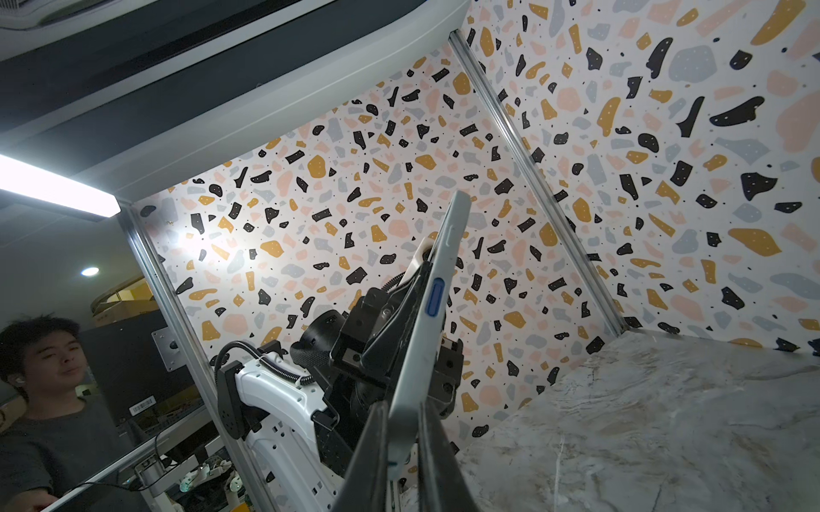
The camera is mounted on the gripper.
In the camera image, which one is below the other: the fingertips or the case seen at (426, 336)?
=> The fingertips appear below the case seen at (426, 336) in the camera image.
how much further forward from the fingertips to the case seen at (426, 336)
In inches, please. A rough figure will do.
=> Roughly 1 in ahead of the tips.
